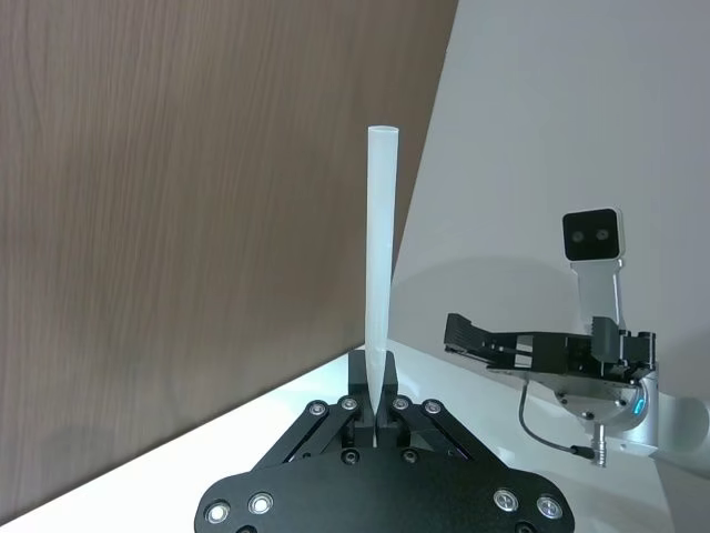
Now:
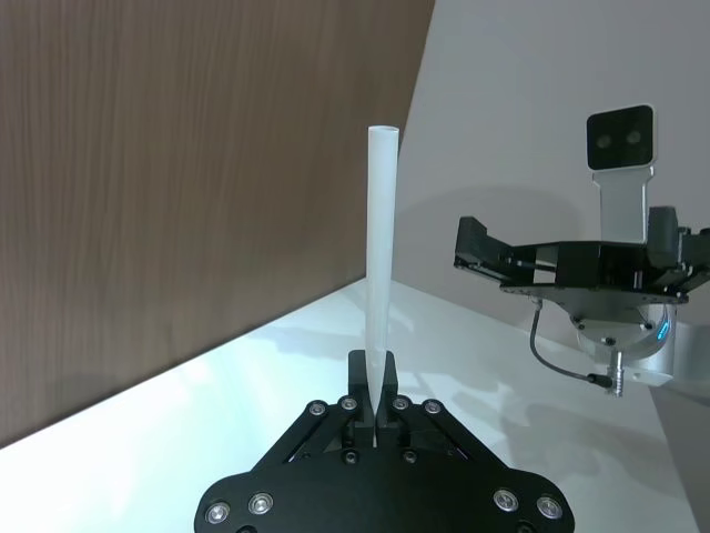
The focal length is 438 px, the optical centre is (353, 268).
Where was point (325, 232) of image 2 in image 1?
[335, 299]
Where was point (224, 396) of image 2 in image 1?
[238, 458]
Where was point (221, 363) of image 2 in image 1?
[236, 425]
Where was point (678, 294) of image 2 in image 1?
[631, 382]
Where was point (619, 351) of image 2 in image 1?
[601, 424]
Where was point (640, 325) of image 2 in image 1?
[615, 402]
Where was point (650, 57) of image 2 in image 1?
[631, 144]
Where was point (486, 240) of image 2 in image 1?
[470, 331]
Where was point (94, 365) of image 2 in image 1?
[124, 427]
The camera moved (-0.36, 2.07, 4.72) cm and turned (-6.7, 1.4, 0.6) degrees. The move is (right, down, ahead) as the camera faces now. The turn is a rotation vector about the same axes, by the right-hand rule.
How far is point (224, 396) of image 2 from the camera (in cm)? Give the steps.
Same point in image 1: (238, 458)
Lens distortion: small
Corrected for the turn = (238, 458) rotated by (6.7, -1.4, -0.6) degrees = (233, 402)
Disparity in x = 233 - 224 = 9 px, too small to triangulate
Depth ≈ 42.7 cm
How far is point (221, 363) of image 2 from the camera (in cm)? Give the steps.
Same point in image 1: (236, 425)
Lens distortion: small
Corrected for the turn = (236, 425) rotated by (6.7, -1.4, -0.6) degrees = (230, 371)
Disparity in x = 230 - 221 = 9 px, too small to triangulate
Depth ≈ 47.6 cm
